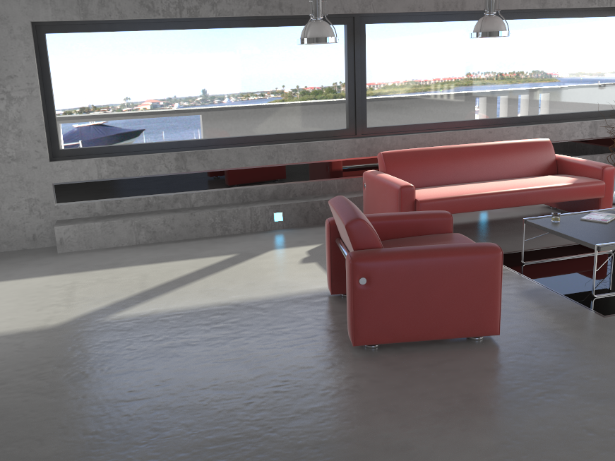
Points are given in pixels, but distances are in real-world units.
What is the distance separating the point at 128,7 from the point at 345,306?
4.11 metres

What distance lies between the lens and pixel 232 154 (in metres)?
7.40

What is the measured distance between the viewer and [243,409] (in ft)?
11.8

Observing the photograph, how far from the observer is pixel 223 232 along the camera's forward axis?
23.9 feet

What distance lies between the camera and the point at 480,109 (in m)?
8.36

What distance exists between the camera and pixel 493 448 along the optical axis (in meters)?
3.18

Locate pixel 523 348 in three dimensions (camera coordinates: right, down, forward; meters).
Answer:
(1.43, 0.78, 4.23)

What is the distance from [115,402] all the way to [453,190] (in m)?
4.31

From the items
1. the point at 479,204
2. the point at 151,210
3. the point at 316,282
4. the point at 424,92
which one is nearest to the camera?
the point at 316,282

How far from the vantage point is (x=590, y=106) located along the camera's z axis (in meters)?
8.83

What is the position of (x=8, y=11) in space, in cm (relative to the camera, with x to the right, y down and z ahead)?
(-312, -228, 637)

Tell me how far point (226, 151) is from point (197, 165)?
381 mm

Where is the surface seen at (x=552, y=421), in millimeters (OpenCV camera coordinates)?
(1298, 1013, 3391)

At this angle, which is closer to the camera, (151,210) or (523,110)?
(151,210)

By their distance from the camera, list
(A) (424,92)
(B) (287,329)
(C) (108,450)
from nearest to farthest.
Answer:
(C) (108,450), (B) (287,329), (A) (424,92)

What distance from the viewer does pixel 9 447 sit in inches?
129

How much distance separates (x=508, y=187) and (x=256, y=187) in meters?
2.88

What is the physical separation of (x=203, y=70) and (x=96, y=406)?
459 centimetres

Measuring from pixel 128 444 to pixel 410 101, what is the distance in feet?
19.5

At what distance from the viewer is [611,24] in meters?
8.62

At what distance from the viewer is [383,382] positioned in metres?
3.84

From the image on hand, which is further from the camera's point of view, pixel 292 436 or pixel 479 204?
pixel 479 204

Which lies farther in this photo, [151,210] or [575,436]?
[151,210]
